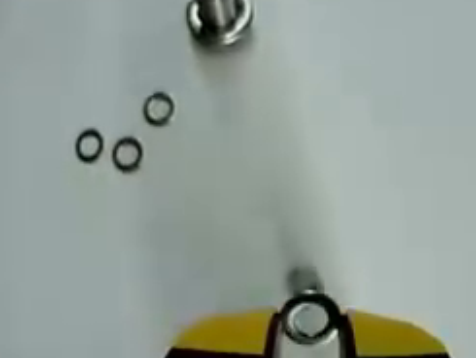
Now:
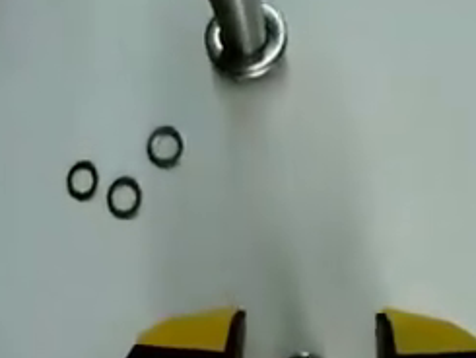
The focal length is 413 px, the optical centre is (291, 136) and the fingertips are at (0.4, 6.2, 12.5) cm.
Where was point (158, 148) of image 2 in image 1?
[153, 110]
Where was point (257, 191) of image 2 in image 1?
[239, 138]
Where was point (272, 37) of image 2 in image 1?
[241, 12]
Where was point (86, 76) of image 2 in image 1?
[83, 58]
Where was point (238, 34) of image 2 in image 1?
[213, 10]
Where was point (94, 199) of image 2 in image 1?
[100, 159]
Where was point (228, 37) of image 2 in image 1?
[205, 14]
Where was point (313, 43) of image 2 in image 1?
[280, 14]
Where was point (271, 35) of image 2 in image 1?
[239, 10]
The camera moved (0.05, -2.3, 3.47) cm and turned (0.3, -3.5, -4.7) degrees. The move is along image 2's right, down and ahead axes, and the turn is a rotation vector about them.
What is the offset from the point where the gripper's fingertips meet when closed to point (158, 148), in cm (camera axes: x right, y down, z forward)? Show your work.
In image 1: (153, 110)
Lens distortion: small
Corrected for the turn = (153, 110) rotated by (-0.3, 3.5, 4.7) degrees = (183, 103)
Disparity in y = 103 - 148 = -45 px
Pixels from centre = 103 - 136 = -33 px
Depth = (focal length · move down - pixels from centre · move ahead) / disparity = (413 · (-2.3) - (-33) · 3.47) / (-45) = (-949.9 - (-114.51)) / (-45) = -835.39 / (-45) = 18.6 cm
Right of the camera ≈ -6.2 cm
Down from the camera ≈ 0.6 cm
Offset = (right, down, depth) - fingertips = (-6.2, 0.6, 18.6) - (0.4, 6.2, 12.5) = (-6.6, -5.6, 6.1) cm
Would the fingertips close on that exact spot? no
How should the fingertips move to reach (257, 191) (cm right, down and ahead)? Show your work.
In image 1: (239, 138)
Lens distortion: small
Corrected for the turn = (239, 138) rotated by (-0.3, 3.5, 4.7) degrees = (264, 137)
Disparity in y = 137 - 191 = -54 px
Pixels from centre = 137 - 136 = 1 px
Depth = (focal length · move down - pixels from centre · move ahead) / disparity = (413 · (-2.3) - 1 · 3.47) / (-54) = (-949.9 - 3.47) / (-54) = -953.37 / (-54) = 17.7 cm
Right of the camera = (x - centre x) · depth / focal length = (257 - 291) · 17.7 / 413 = -1.5 cm
Down from the camera = (y - centre y) · depth / focal length = (191 - 136) · 17.7 / 413 = 2.4 cm
Offset = (right, down, depth) - fingertips = (-1.5, 2.4, 17.7) - (0.4, 6.2, 12.5) = (-1.9, -3.8, 5.2) cm
Would the fingertips close on that exact spot? no
